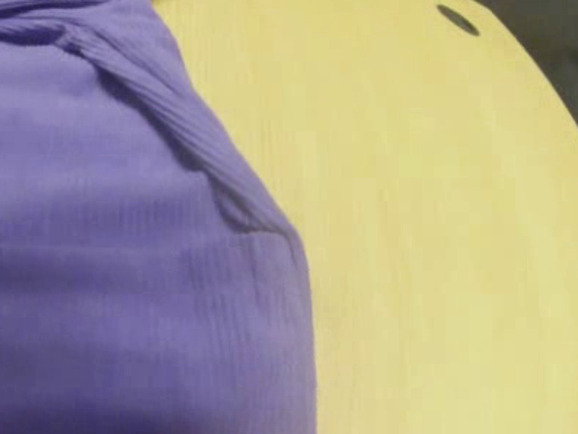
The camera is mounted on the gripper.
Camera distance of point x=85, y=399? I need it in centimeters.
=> 11.7 cm
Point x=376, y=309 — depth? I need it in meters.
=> 0.193 m
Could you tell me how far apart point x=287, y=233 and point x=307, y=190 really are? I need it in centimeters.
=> 4.9 cm
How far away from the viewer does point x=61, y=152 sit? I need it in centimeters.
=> 16.2 cm
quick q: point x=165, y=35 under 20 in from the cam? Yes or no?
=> Yes
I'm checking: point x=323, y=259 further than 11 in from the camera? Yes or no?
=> No
